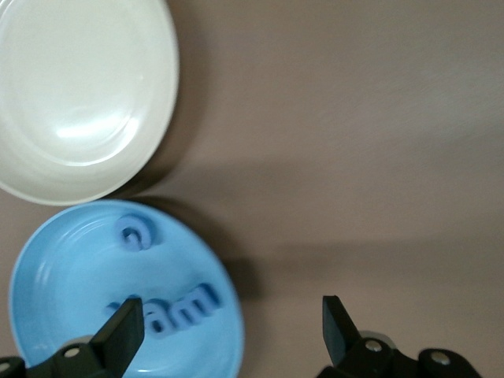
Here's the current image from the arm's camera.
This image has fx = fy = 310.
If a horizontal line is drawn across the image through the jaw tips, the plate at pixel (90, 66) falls above it.
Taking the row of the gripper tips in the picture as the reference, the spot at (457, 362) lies below it.
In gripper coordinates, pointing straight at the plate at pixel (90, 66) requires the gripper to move up.
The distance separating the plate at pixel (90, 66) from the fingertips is 20.3cm.
